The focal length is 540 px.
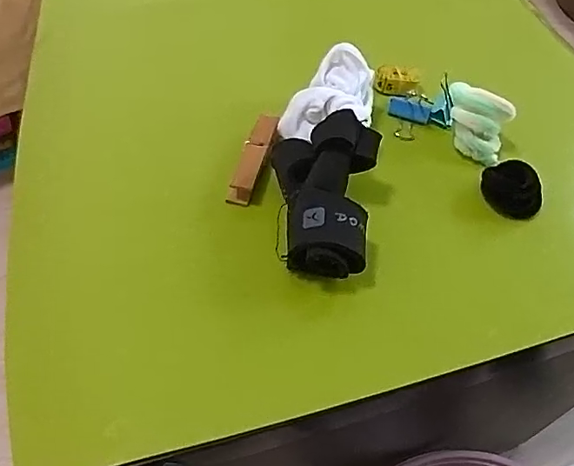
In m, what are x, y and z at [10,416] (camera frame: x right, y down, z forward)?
(-0.138, 0.079, 0.223)

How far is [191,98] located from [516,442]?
0.49 meters

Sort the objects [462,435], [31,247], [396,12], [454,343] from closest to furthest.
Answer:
[454,343], [31,247], [462,435], [396,12]

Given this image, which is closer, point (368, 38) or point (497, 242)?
point (497, 242)

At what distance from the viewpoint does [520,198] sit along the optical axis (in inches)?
10.77

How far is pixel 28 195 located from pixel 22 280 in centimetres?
6.0

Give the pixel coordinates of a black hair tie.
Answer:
[508, 189]

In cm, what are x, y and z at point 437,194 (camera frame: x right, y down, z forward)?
(8.3, -2.3, 29.0)

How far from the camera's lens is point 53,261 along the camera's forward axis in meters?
0.26

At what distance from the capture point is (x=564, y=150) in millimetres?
325

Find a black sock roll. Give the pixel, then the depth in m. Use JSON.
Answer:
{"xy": [329, 221], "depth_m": 0.229}

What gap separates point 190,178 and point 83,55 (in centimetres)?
17.3

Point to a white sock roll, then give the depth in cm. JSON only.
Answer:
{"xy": [338, 87], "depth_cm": 29.0}

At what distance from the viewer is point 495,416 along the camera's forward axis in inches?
14.03

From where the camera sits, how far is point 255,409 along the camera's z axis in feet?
0.70

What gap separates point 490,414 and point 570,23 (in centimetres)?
132.8

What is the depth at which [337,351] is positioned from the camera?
0.23 meters

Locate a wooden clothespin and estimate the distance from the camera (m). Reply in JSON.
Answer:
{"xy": [250, 161], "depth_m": 0.281}

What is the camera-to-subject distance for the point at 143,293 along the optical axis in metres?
0.25

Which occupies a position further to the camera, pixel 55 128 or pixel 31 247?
pixel 55 128

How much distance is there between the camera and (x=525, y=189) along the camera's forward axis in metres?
0.27
